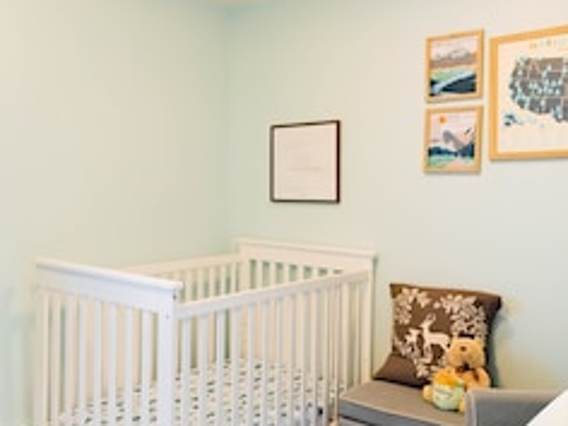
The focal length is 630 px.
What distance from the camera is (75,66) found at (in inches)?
104

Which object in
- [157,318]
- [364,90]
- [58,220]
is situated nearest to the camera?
[157,318]

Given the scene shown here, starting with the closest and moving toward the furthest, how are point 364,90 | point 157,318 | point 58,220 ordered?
point 157,318 → point 58,220 → point 364,90

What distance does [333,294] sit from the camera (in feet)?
9.29

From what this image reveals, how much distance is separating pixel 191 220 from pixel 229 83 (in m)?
0.81

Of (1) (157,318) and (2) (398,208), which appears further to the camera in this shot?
(2) (398,208)

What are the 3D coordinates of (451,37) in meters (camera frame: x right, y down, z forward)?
(0.66, -0.73, 2.80)

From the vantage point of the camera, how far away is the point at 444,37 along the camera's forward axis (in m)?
2.82

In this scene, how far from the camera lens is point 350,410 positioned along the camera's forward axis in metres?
2.54

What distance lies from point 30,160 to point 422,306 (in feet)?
5.73

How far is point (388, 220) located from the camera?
9.84 feet

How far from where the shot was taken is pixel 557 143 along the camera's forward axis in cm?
261

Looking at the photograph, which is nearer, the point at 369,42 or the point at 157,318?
the point at 157,318

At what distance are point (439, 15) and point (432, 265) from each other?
1064mm

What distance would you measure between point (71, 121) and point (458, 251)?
1737mm

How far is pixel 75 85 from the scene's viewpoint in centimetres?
264

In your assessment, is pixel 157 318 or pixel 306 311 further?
pixel 306 311

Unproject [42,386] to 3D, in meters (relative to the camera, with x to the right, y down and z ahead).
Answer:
(-0.97, 0.69, 2.37)

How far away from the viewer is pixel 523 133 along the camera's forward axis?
8.77 ft

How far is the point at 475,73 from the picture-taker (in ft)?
9.04

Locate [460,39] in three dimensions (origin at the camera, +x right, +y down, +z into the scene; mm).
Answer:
(694, -712, 2785)

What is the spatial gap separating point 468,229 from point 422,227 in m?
0.19

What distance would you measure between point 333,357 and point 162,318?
3.49 ft
